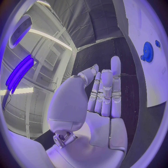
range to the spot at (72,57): 1.408 m.
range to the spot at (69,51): 1.889 m.
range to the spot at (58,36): 1.444 m.
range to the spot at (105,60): 0.745 m.
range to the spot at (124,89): 0.521 m.
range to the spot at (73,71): 1.139 m.
